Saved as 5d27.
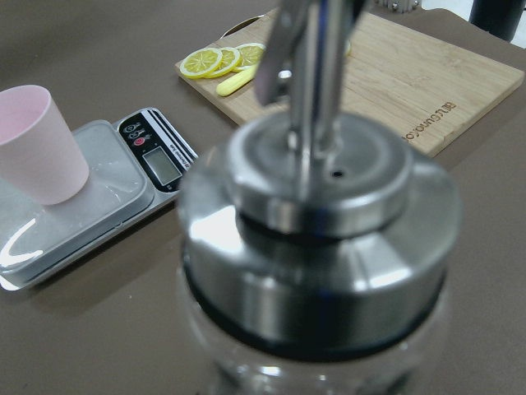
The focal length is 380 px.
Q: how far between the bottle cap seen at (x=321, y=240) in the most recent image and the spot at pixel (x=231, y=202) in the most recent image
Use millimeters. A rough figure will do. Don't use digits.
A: Forty-five millimetres
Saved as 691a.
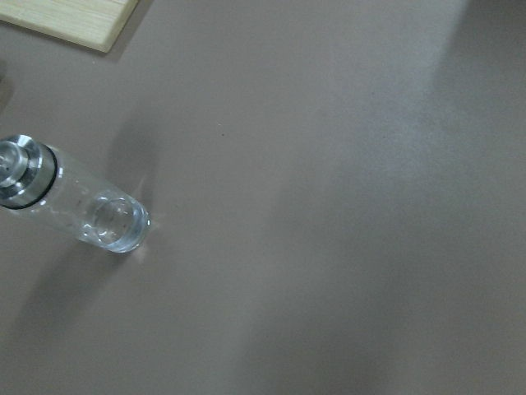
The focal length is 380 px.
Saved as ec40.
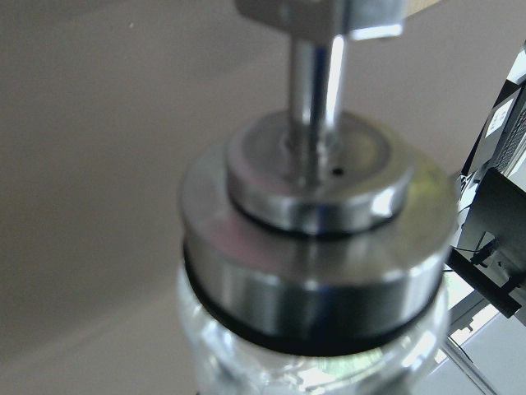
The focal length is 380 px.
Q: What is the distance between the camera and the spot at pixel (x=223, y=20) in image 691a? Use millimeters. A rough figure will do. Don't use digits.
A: Four hundred eighty millimetres
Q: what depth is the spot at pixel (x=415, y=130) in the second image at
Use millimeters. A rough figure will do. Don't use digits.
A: Four hundred one millimetres
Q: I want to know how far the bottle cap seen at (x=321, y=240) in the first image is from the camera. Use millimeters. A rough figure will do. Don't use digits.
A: One hundred sixty-four millimetres
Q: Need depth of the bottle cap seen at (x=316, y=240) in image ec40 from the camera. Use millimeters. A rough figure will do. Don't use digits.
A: One hundred ninety-six millimetres
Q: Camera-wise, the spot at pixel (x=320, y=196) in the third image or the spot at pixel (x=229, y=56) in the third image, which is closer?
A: The spot at pixel (x=320, y=196) in the third image
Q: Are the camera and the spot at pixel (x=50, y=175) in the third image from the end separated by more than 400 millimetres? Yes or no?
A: No
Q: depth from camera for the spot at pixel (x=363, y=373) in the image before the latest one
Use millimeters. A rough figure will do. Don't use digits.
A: Three hundred forty-six millimetres
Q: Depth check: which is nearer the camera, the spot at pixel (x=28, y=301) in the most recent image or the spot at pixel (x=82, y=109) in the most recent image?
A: The spot at pixel (x=82, y=109) in the most recent image
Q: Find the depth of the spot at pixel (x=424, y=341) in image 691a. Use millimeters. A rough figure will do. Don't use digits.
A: Three hundred forty-five millimetres
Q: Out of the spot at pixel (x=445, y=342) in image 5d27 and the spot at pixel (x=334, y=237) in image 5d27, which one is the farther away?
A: The spot at pixel (x=445, y=342) in image 5d27
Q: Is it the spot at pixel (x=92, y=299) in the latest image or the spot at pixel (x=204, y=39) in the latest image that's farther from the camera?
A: The spot at pixel (x=92, y=299) in the latest image
